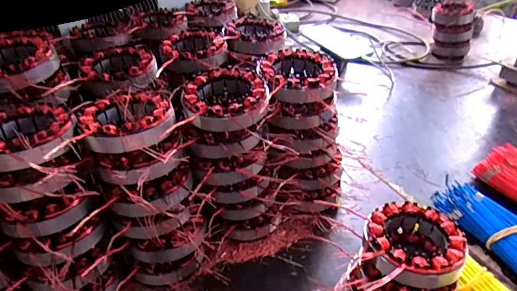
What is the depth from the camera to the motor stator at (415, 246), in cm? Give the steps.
Edges: (362, 245), (467, 246)
True span across the view ≈ 10.0 cm
Apparent span = √((467 - 362)² + (246 - 245)²) = 105 px
Focal length ≈ 390 px
Depth = focal length × true span / apparent span = 390 × 10.0 / 105 = 37.1 cm
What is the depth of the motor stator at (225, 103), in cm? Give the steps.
Edges: (180, 99), (269, 99)
True span across the view ≈ 9.1 cm
Apparent span = 269 - 180 = 89 px
Depth = focal length × true span / apparent span = 390 × 9.1 / 89 = 39.9 cm
